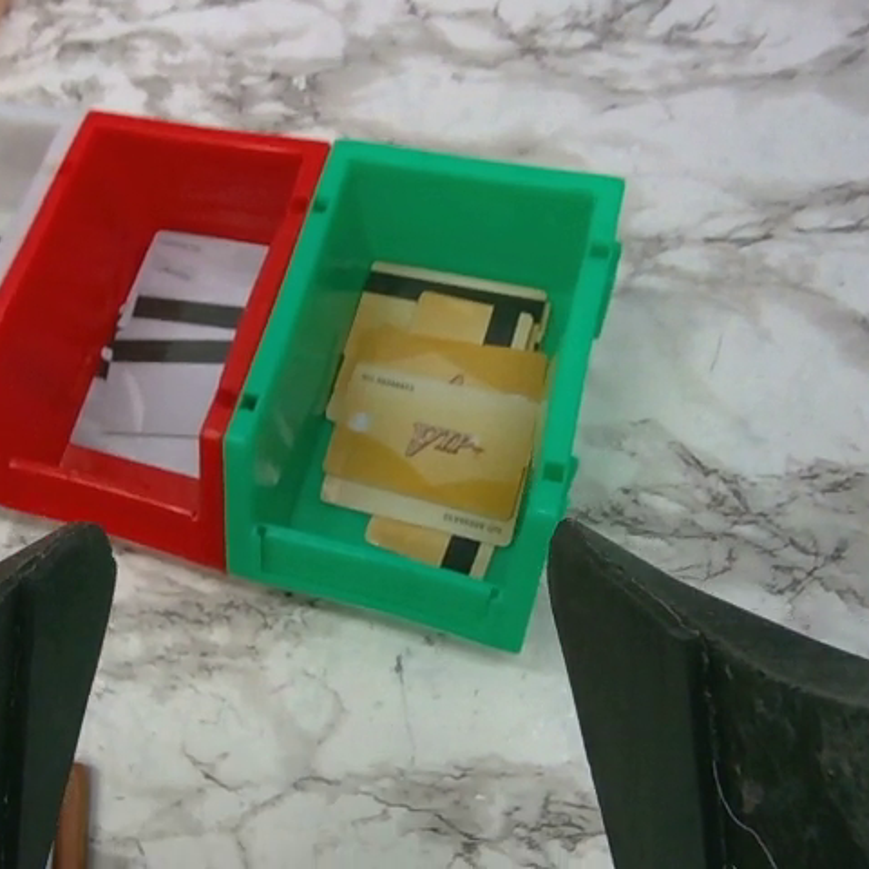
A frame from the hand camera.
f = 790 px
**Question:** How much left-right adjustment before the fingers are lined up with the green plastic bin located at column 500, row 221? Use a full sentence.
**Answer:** I need to move sideways to line up with the green plastic bin located at column 500, row 221, and the move is 6.8 cm right.

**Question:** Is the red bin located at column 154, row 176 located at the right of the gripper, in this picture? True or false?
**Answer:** False.

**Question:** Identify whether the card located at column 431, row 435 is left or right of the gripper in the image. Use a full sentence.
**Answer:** Horizontally, the card located at column 431, row 435 is offset from the gripper to the right.

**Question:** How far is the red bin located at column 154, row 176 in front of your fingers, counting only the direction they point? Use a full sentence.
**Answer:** Moving straight along its axis, the tool tip reaches the level of the red bin located at column 154, row 176 after 25.3 cm.

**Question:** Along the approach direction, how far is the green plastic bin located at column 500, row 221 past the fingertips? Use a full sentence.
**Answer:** The remaining forward travel before the fingers are even with the green plastic bin located at column 500, row 221 is 20.3 cm.

